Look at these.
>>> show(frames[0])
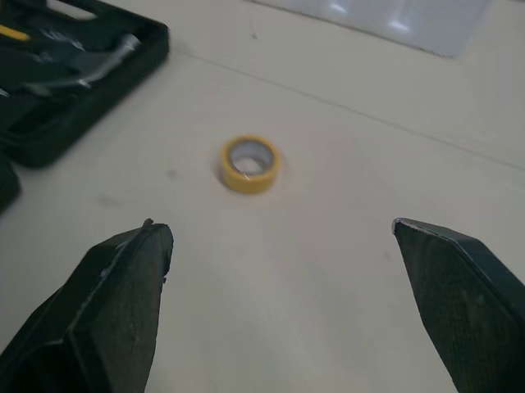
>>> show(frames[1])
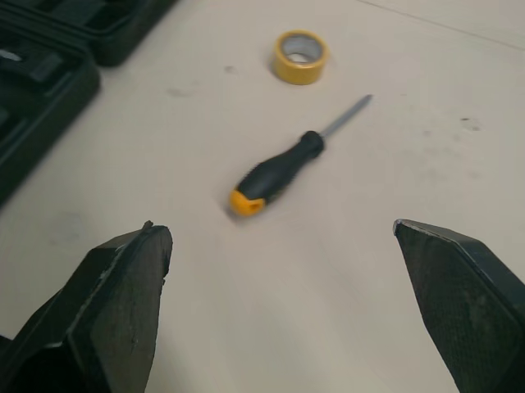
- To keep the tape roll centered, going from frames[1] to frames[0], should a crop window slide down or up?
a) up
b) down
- b
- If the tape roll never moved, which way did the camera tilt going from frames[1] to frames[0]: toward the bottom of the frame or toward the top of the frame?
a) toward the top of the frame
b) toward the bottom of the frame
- a
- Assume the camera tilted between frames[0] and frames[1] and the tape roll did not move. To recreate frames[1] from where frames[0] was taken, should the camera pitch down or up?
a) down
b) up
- a
